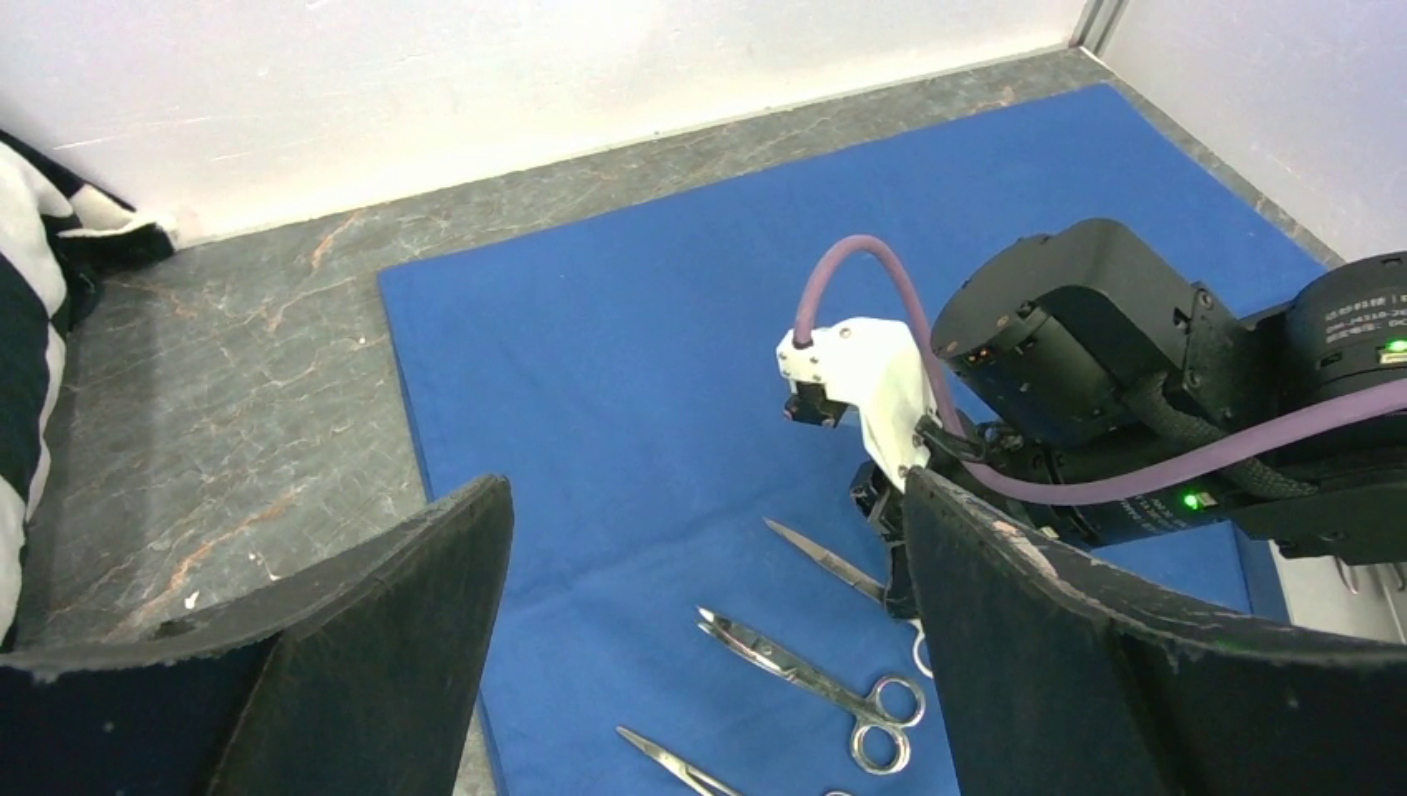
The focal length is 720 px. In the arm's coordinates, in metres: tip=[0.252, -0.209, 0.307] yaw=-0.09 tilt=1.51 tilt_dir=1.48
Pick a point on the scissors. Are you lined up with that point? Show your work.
Scissors: at (818, 554)
Going straight down, the gripper lands at: (692, 752)
Offset right in the picture ≈ 0.076 m
Offset up in the picture ≈ 0.110 m
Picture right, in the arm's axes = (cos(yaw), sin(yaw)) = (cos(-0.09), sin(-0.09)) = (0.996, -0.090)
Picture up, in the arm's axes = (-sin(yaw), cos(yaw)) = (0.090, 0.996)
Move = offset right · picture right + offset up · picture up = 0.076 · (0.996, -0.090) + 0.110 · (0.090, 0.996) = (0.086, 0.103) m
Goal = tip + move = (0.252, -0.209) + (0.086, 0.103) = (0.338, -0.106) m
Length of the move = √(0.086² + 0.103²) = 0.134 m
Lined up (within 0.02 m)? 0.134 ≥ 0.02, so no
